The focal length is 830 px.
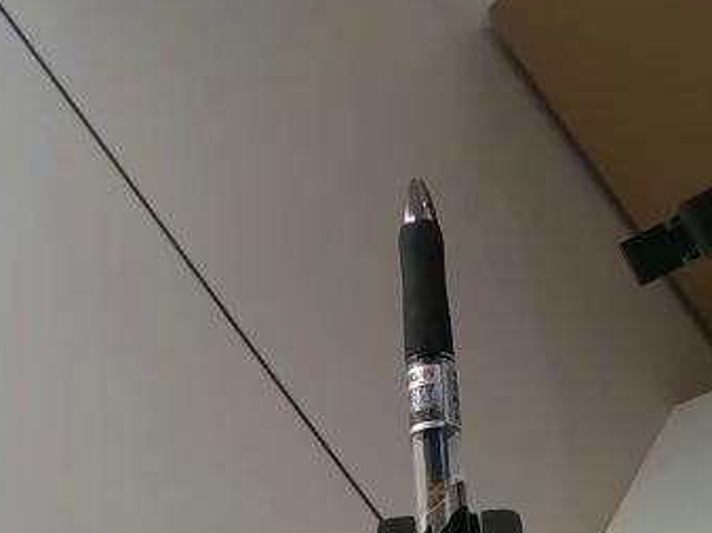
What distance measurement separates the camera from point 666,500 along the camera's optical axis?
740mm

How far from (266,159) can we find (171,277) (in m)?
0.148

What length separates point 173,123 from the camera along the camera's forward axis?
0.674m

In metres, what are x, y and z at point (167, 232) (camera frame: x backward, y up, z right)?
(-0.637, 0.025, -0.141)

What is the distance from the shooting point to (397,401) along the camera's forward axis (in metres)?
0.696

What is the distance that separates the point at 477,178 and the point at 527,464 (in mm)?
306

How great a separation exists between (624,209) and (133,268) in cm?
61.8

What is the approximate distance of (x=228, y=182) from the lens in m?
0.687

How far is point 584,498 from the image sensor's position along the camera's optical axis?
77.2 centimetres

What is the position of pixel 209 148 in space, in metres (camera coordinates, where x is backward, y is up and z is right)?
(-0.687, 0.096, -0.118)

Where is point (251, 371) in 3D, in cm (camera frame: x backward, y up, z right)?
(-62.9, -7.9, -7.7)

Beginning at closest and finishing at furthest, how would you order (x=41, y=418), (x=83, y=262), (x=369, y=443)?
(x=41, y=418)
(x=83, y=262)
(x=369, y=443)

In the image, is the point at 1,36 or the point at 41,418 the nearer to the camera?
the point at 41,418

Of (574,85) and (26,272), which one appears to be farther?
(574,85)

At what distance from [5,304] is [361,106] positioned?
39.5 centimetres

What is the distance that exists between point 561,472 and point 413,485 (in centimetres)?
18.0

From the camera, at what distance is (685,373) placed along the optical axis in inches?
37.85

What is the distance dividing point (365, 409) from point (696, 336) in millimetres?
536

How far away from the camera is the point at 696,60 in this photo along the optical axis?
85.8cm

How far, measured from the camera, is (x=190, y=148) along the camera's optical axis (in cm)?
67.5

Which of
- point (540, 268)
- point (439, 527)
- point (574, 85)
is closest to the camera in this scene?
point (439, 527)

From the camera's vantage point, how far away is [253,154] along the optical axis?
0.711 m

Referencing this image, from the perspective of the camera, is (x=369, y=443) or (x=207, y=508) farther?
(x=369, y=443)
